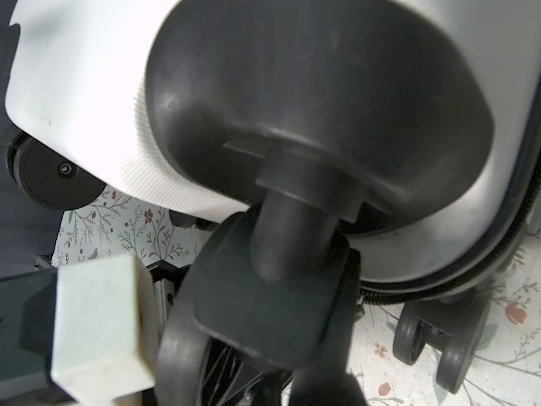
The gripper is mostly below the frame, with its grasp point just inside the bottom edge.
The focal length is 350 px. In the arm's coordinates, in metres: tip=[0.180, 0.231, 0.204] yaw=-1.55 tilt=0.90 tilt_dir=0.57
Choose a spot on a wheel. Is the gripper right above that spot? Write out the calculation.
Wheel: at (410, 331)
Going straight down, the gripper lands at: (436, 342)
Error right in the image ≈ -0.013 m
Error up in the image ≈ 0.005 m
Image right, in the arm's axes = (cos(yaw), sin(yaw)) = (cos(-1.55), sin(-1.55)) = (0.021, -1.000)
Image up, in the arm's axes = (-sin(yaw), cos(yaw)) = (1.000, 0.021)
Move = error right × image right + error up × image up = -0.013 × (0.021, -1.000) + 0.005 × (1.000, 0.021) = (0.005, 0.013) m
New position = tip + move = (0.180, 0.231) + (0.005, 0.013) = (0.185, 0.244) m
Length of the move = √(0.005² + 0.013²) = 0.014 m
Lined up (within 0.02 m)? 0.014 < 0.02, so yes
